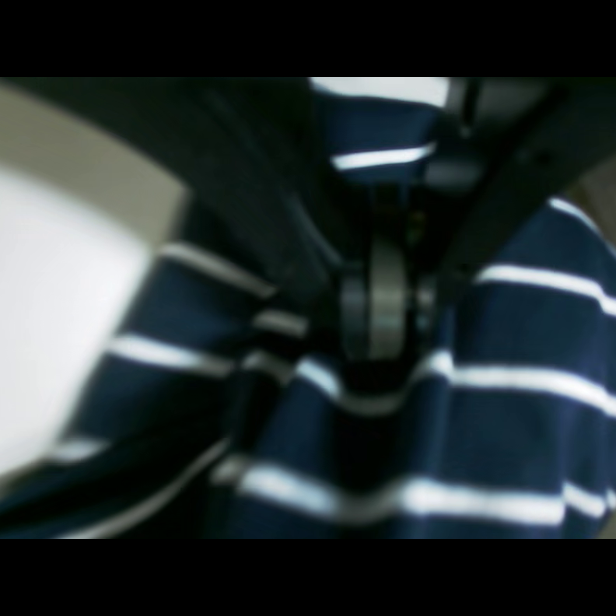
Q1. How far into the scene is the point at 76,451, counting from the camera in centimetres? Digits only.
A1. 12.9

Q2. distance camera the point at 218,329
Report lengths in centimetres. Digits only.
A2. 14.8

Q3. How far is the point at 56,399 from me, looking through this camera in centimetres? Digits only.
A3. 12.9

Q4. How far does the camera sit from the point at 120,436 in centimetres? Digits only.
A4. 13.4

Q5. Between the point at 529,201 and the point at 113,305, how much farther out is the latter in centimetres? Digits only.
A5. 7.5

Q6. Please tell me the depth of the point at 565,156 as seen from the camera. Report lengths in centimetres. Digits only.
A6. 5.2

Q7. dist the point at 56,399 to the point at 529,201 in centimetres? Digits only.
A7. 12.9

